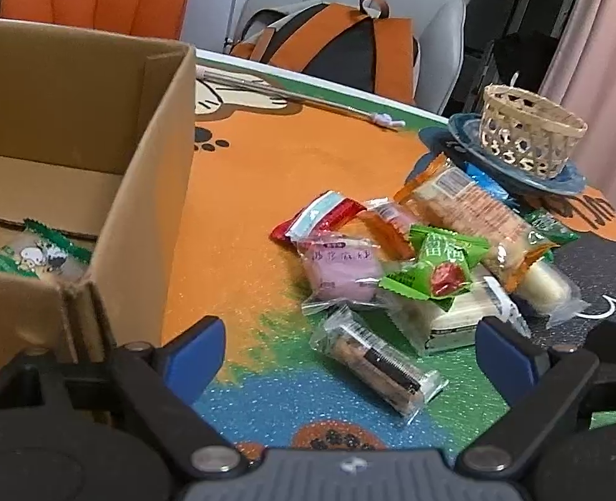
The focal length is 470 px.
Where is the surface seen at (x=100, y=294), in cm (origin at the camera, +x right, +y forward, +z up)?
(-4.7, 9.7, -1.0)

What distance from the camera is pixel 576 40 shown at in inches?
50.61

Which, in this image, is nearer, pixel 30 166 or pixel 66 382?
pixel 66 382

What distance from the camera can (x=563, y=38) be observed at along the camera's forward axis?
1354 millimetres

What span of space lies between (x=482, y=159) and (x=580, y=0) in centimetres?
137.7

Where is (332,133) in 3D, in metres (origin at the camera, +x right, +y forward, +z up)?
(0.022, 0.435, 0.111)

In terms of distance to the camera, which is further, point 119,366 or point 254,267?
point 254,267

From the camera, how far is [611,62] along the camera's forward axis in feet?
4.269

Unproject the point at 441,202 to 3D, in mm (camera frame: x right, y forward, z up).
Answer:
(85, 288, 30)

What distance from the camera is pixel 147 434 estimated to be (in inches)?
2.82

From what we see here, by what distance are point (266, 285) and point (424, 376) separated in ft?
0.334

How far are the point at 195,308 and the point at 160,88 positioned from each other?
0.131 meters

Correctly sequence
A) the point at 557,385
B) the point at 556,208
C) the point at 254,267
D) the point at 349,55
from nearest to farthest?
the point at 557,385, the point at 254,267, the point at 556,208, the point at 349,55

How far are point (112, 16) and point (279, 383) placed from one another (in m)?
1.067

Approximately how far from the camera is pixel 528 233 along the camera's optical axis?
0.864 ft

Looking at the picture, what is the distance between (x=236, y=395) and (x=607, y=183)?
74.76 inches

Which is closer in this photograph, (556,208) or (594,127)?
(556,208)

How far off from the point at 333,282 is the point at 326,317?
0.066 feet

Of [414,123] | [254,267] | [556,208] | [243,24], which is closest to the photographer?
[254,267]

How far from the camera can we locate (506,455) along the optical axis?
60 mm

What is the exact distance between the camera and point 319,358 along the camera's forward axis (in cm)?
22.7

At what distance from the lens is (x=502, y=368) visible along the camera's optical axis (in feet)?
0.371

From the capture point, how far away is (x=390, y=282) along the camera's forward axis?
224 millimetres
